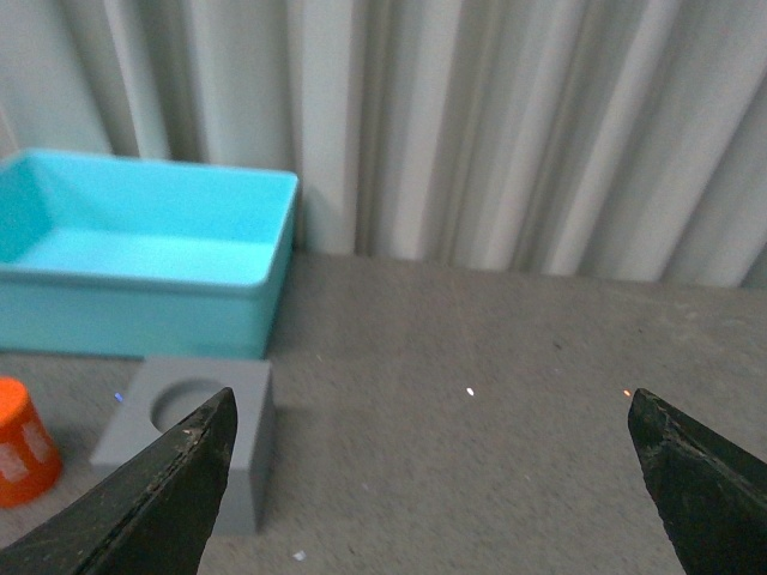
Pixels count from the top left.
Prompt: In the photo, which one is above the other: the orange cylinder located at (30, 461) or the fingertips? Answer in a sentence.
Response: The fingertips appear above the orange cylinder located at (30, 461) in the photo.

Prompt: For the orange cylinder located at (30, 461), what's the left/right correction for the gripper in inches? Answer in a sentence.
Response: The lateral move that lines the hand up with the orange cylinder located at (30, 461) is 9.6 in left.

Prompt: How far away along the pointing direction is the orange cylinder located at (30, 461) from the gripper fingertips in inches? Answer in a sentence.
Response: Projected onto the approach axis, the distance from the fingertips to the orange cylinder located at (30, 461) comes to 5.5 in.

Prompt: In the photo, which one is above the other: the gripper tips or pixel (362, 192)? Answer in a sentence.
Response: Pixel (362, 192) appears above the gripper tips in the photo.

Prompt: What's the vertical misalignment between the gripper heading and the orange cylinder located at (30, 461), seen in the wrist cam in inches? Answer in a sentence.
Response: In the end effector frame, the vertical misalignment between the approach axis and the orange cylinder located at (30, 461) is 7.3 in down.

